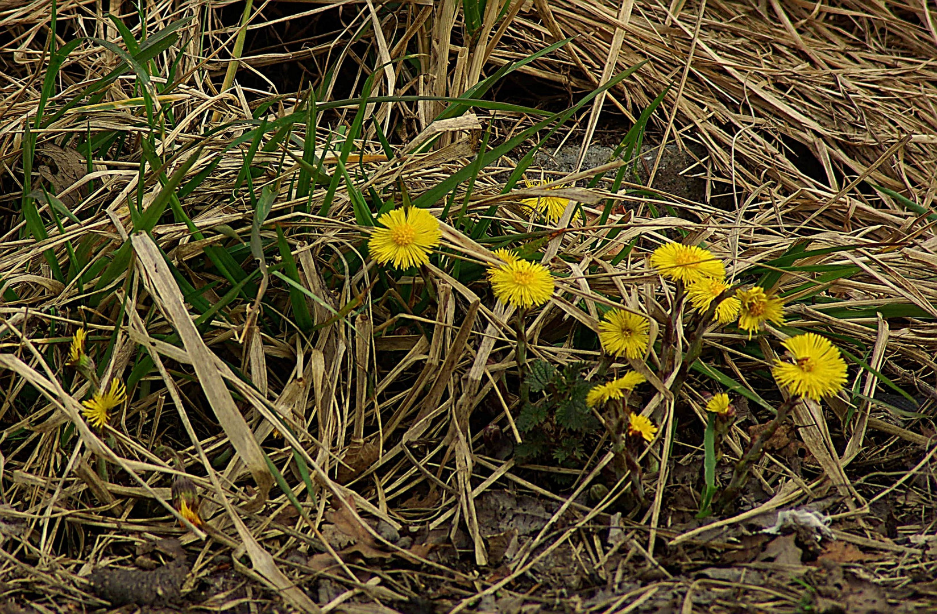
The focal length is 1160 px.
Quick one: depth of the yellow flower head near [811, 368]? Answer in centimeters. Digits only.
45.8
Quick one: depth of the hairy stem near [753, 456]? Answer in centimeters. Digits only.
48.5
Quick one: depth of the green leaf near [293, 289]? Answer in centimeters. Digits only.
53.0
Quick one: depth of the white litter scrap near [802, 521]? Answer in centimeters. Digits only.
47.5
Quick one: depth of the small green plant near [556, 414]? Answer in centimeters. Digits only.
50.2
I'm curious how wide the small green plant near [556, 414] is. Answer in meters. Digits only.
0.039
